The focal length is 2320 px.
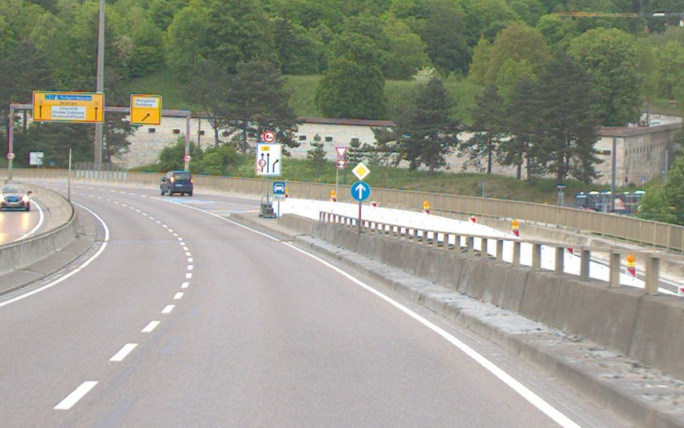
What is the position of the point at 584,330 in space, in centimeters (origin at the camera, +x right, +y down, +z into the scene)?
(275, 132, 2634)

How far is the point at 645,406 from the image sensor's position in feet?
56.2

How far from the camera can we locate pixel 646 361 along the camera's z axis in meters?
21.2

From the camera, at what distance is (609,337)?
2401cm

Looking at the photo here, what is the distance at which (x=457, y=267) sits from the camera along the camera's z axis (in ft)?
148

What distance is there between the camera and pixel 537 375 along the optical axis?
2193 centimetres

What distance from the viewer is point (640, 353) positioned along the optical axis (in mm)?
22120

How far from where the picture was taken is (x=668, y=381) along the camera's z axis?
18.6 metres

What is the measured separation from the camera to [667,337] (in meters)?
20.6

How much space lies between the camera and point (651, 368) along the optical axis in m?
20.4
